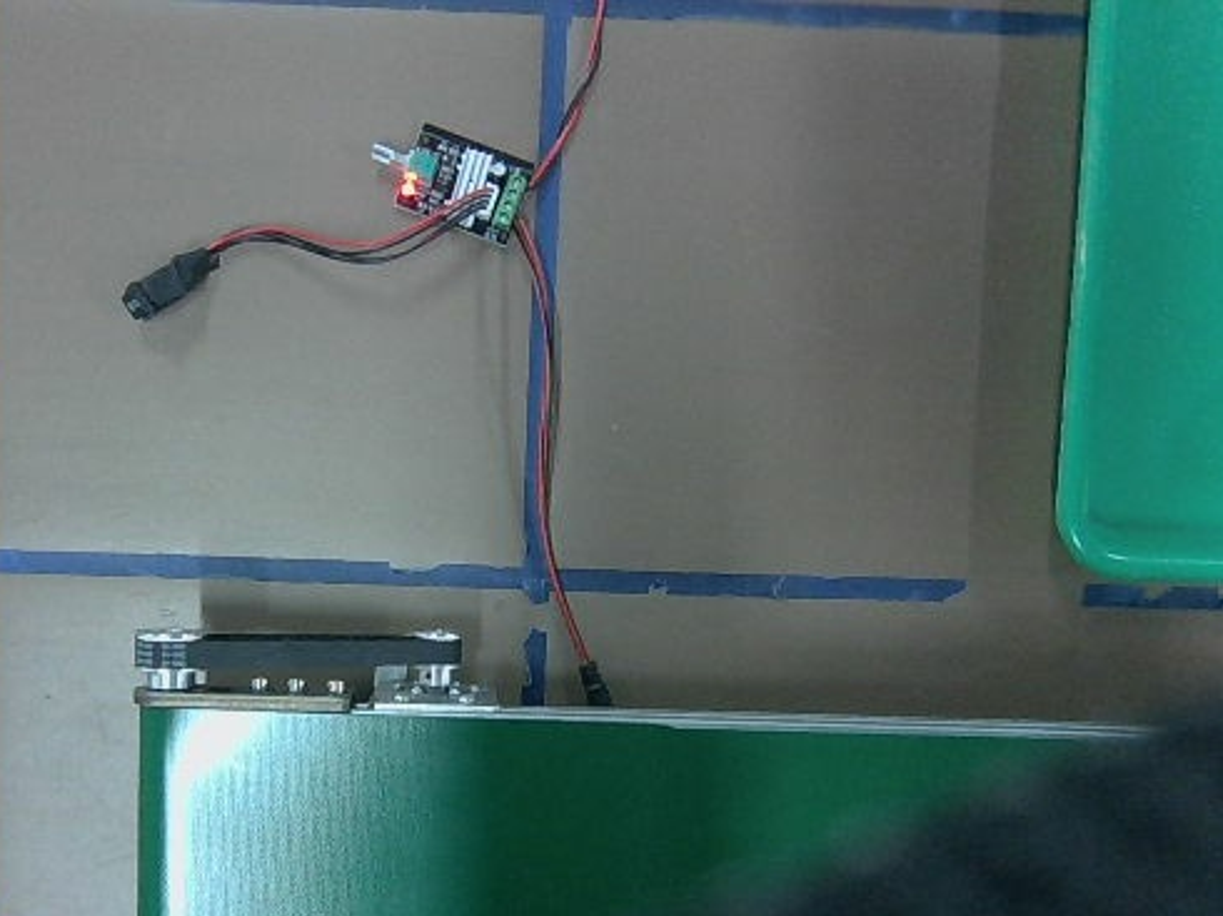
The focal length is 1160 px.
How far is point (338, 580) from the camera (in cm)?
49.7
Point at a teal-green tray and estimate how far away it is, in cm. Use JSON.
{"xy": [1151, 497], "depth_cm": 49.6}
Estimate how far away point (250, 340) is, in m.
0.489
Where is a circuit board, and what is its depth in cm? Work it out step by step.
Position in the image: (445, 163)
Edges: (405, 162), (519, 206)
Apparent span = √((519 - 405)² + (206 - 162)²) = 122 px
Real span ≈ 5.1 cm
Depth = focal length · real span / apparent span = 1160 · 5.1 / 122 = 48.5 cm
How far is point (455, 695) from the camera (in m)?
0.455
